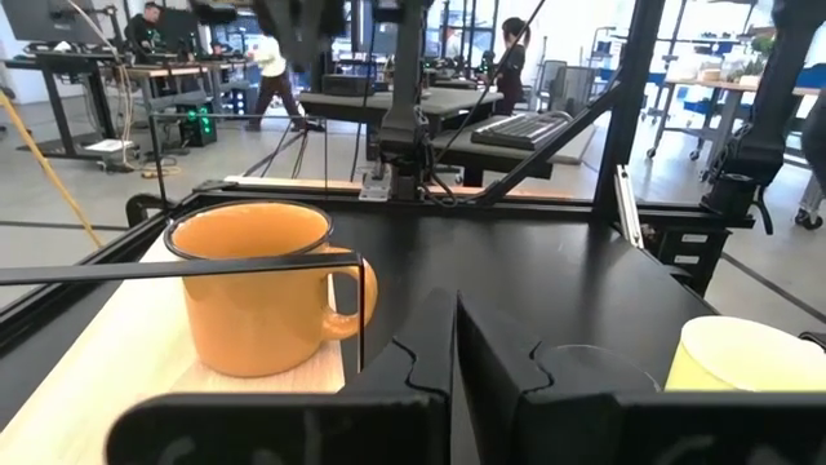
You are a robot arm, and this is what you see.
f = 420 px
If the yellow mug at (738, 355) slid sideways at a constant speed, which way, right or left, would get it out of the photo sooner?
right
From the camera's view, if a tape measure were pulled out from the orange mug at (265, 320) to reach the gripper, which way would it extend, right or left?
right
For someone facing the camera, would it be right to tell them the orange mug at (265, 320) is on their right compared to the yellow mug at (738, 355)?
yes
